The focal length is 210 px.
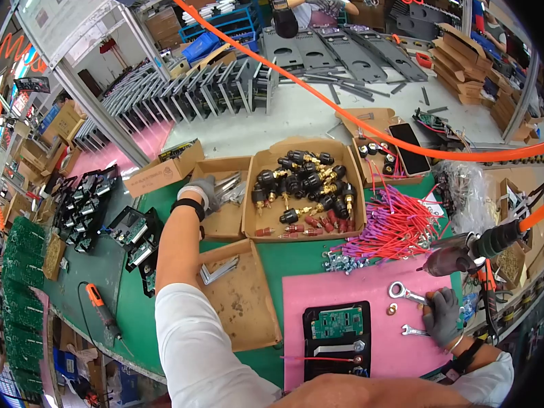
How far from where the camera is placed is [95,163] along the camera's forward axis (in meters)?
0.921

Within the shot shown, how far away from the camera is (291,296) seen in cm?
39.2

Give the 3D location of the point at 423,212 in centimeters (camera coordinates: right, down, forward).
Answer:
(34.6, 2.0, 38.2)

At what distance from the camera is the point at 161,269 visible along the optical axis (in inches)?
10.46

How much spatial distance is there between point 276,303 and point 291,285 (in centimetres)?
4.8

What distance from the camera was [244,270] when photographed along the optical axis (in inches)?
17.24

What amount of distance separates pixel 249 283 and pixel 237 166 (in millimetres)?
294

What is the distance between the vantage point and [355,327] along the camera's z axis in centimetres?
30.4

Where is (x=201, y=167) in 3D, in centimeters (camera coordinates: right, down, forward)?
(-20.1, -10.5, 56.6)

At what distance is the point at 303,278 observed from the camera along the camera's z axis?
40.7cm

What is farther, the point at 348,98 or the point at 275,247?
the point at 348,98

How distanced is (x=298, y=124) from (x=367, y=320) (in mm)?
572

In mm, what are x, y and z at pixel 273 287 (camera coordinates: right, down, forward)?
(5, 174, 411)

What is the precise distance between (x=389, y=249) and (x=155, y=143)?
3.368ft

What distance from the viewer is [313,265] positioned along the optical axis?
0.413m

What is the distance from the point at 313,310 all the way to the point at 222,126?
2.126 ft

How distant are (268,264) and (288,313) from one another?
0.375 ft

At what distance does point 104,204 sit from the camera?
61.8cm

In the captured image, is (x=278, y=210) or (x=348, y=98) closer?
(x=278, y=210)

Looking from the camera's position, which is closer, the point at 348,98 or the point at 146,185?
the point at 146,185

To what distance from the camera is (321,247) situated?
1.411ft

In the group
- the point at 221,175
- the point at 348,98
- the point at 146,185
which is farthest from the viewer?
the point at 348,98

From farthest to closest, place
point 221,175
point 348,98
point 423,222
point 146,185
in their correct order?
1. point 348,98
2. point 221,175
3. point 146,185
4. point 423,222
